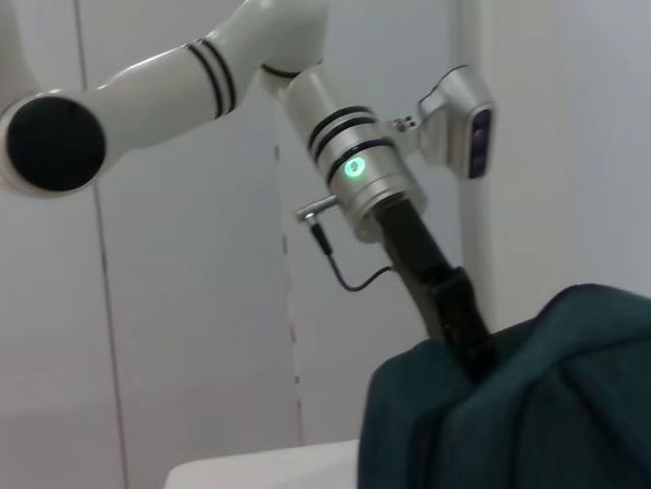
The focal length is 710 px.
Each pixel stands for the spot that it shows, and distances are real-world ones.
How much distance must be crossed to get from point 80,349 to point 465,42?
102.6 centimetres

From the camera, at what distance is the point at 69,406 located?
61.84 inches

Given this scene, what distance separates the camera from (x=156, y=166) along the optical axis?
1.515m

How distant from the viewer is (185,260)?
5.061ft

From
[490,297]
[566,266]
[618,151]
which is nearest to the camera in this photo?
[618,151]

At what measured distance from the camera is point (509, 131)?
1209 mm

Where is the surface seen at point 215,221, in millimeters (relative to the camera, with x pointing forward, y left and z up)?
(1532, 236, 49)

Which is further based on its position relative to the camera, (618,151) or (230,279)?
(230,279)

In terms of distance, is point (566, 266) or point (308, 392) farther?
point (308, 392)

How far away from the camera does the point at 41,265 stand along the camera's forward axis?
154.0 cm

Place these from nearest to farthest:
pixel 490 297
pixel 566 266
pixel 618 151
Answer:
pixel 618 151, pixel 566 266, pixel 490 297

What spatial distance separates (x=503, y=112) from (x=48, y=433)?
3.827 feet

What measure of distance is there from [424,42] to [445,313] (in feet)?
3.307

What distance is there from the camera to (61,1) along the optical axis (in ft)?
4.755

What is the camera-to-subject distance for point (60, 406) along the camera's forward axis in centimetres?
157.1

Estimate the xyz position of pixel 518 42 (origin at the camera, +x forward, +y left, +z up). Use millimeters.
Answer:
(1145, -311, 324)

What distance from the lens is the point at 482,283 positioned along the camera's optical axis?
4.658ft

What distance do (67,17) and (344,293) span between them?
2.619ft

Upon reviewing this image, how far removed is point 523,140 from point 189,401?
909 millimetres

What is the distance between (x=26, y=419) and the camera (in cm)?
157.5

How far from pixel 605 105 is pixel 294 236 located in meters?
0.772

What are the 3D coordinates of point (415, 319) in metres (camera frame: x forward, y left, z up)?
(1.529, -0.194, -0.161)

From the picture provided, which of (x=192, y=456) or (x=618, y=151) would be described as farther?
(x=192, y=456)
